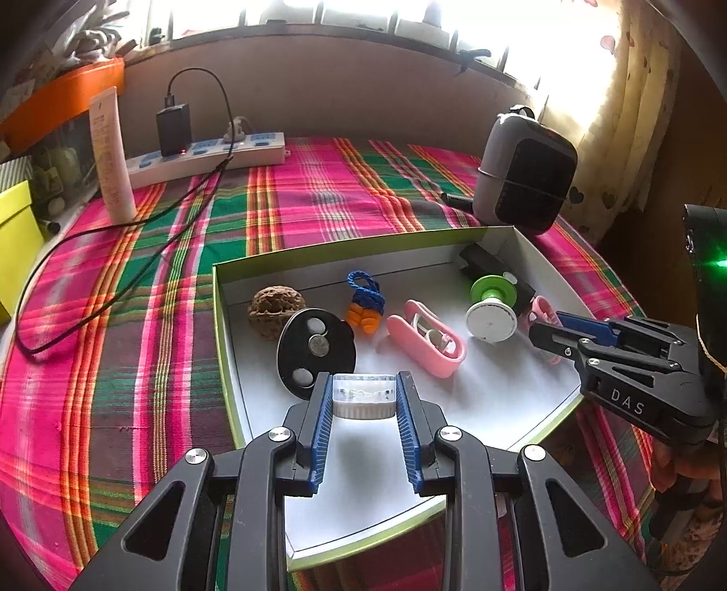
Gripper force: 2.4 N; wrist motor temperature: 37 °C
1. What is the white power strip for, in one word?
Electricity
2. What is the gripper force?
2.4 N
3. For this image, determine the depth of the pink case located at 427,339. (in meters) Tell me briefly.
From the viewpoint of this photo, the pink case located at 427,339 is 0.151 metres away.
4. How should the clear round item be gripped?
Gently, by its sides
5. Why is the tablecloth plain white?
It isn't; it's colourful plaid
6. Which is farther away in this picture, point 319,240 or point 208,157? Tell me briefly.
Given point 319,240 and point 208,157, the farther one from the lens is point 208,157.
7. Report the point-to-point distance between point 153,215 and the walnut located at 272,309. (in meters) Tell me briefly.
The walnut located at 272,309 lies at a distance from point 153,215 of about 0.210 metres.
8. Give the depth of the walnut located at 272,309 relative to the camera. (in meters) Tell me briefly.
The walnut located at 272,309 sits 0.138 metres from the camera.
